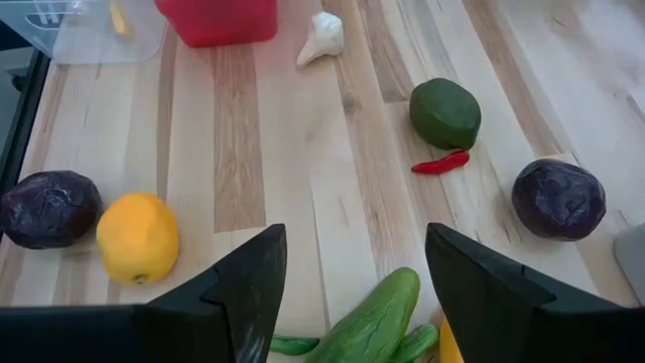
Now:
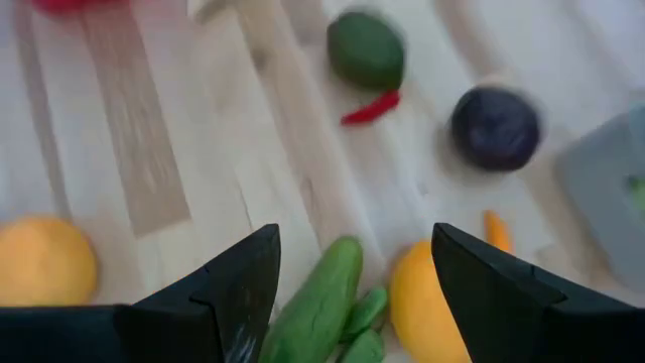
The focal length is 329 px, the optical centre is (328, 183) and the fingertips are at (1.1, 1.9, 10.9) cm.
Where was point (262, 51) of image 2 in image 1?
[352, 101]
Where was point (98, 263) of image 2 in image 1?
[180, 246]
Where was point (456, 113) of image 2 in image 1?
[519, 180]
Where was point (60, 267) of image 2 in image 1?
[160, 237]
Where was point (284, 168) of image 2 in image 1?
[356, 199]
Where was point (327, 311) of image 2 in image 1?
[381, 332]
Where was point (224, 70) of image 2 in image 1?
[317, 109]
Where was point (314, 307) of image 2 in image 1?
[370, 325]
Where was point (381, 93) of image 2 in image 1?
[452, 151]
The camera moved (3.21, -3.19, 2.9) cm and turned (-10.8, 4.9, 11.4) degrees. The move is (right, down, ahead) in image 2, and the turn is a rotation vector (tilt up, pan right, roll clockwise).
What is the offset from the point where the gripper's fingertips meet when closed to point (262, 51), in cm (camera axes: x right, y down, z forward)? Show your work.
Match in image 1: (352, 101)
Lens distortion: small
With the camera's turn undone = (352, 101) rotated by (10.8, -4.9, -11.4) degrees = (300, 31)
Parallax in x = 300 - 262 = 38 px
Pixels from centre = 300 - 328 = -28 px
Depth = (focal length × move right - pixels from centre × move ahead) / parallax = (329 × 3.21 - (-28) × 2.9) / 38 = (1056.09 - (-81.2)) / 38 = 1137.29 / 38 = 29.9 cm
Right of the camera = (x - centre x) × depth / focal length = (262 - 328) × 29.9 / 329 = -6.0 cm
Down from the camera = (y - centre y) × depth / focal length = (51 - 183) × 29.9 / 329 = -12.0 cm
Offset = (right, down, depth) - fingertips = (-6.0, -12.0, 29.9) - (1.1, 1.9, 10.9) = (-7.1, -13.9, 19.0) cm
Between the fingers? no
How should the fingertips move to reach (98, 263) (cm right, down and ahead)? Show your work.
Match in image 1: (180, 246)
Lens distortion: small
With the camera's turn undone = (180, 246) rotated by (10.8, -4.9, -11.4) degrees = (159, 216)
Parallax in x = 159 - 98 = 61 px
Pixels from centre = 159 - 328 = -169 px
Depth = (focal length × move right - pixels from centre × move ahead) / parallax = (329 × 3.21 - (-169) × 2.9) / 61 = (1056.09 - (-490.1)) / 61 = 1546.19 / 61 = 25.3 cm
Right of the camera ≈ -17.9 cm
Down from the camera ≈ 6.3 cm
Offset = (right, down, depth) - fingertips = (-17.9, 6.3, 25.3) - (1.1, 1.9, 10.9) = (-19.0, 4.4, 14.4) cm
Between the fingers? no
